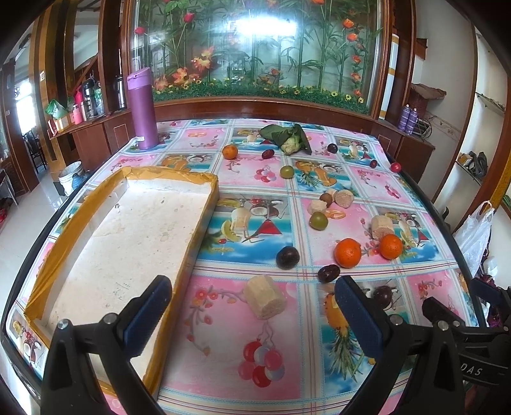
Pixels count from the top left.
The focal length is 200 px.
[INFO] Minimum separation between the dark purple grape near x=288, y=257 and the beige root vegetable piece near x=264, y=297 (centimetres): 3.4
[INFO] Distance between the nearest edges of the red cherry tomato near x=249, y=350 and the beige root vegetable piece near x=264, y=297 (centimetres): 2.1
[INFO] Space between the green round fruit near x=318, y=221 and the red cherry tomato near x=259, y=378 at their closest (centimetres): 18.1
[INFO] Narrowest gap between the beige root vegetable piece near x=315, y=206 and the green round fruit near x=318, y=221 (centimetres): 1.4
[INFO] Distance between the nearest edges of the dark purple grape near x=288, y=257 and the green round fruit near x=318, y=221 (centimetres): 6.1
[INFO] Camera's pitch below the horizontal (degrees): 41
